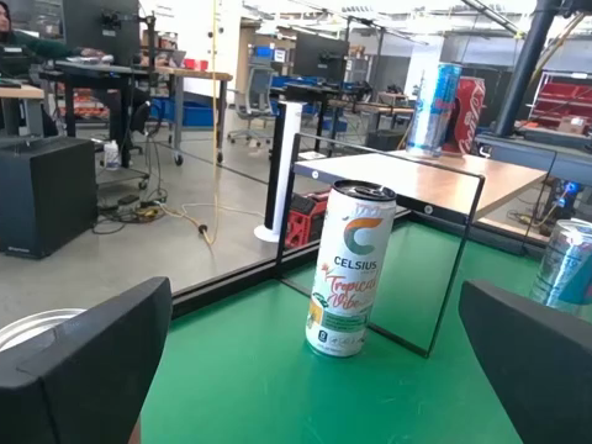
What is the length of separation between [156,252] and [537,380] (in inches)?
91.36

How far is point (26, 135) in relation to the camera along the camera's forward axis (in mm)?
2111

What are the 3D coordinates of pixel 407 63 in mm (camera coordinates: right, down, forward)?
(1119, -1594, 4060)

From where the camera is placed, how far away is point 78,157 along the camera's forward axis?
6.894ft

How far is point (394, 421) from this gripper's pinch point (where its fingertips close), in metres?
0.25

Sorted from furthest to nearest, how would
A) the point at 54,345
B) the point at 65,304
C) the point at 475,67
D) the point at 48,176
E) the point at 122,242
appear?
the point at 475,67 > the point at 122,242 > the point at 48,176 > the point at 65,304 > the point at 54,345

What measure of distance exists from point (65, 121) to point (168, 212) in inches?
34.95

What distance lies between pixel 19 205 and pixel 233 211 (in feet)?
4.60

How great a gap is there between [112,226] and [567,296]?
2.52m

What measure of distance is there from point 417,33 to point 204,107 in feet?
7.25

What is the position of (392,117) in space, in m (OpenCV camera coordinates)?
(0.943, -1.019, 3.951)

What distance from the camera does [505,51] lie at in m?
3.77

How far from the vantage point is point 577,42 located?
3461 mm

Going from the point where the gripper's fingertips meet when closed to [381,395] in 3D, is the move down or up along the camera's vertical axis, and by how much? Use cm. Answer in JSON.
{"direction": "down", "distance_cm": 12.4}

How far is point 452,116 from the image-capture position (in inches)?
25.68

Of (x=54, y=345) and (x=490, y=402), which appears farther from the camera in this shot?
(x=490, y=402)

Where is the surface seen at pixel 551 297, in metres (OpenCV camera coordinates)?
(0.257, 0.076, 0.407)

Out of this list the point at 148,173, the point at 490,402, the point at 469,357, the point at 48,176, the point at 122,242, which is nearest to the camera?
the point at 490,402

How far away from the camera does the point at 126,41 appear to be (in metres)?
2.57

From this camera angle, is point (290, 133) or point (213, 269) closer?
point (213, 269)

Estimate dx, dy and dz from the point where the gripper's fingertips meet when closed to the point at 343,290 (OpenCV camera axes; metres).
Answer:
(0.034, 0.038, 0.232)

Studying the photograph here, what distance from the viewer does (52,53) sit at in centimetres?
241.7

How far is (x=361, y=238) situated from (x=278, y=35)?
4359 mm

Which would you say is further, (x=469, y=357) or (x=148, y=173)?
(x=148, y=173)

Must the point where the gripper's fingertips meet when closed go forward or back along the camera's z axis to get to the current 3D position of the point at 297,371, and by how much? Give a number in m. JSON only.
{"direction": "forward", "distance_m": 0.235}

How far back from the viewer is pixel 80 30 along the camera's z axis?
2.30 meters

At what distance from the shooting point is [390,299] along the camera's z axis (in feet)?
1.59
